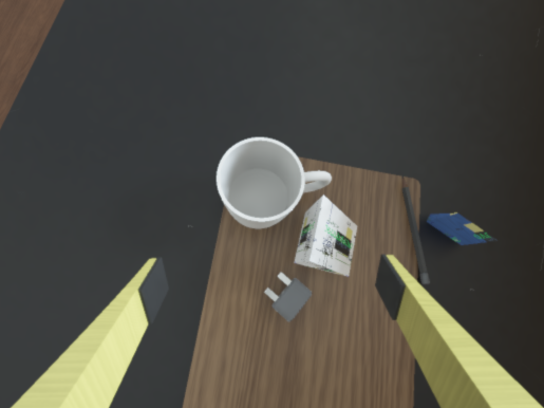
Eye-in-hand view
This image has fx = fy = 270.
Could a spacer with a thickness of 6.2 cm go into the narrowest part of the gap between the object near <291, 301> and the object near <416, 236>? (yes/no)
yes
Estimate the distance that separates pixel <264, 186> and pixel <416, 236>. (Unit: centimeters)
19.2 cm
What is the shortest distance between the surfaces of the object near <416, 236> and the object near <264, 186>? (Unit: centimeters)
10.9 cm
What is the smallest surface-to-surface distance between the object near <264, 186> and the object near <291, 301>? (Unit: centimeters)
5.2 cm
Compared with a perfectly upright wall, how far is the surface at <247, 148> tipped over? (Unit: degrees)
2 deg
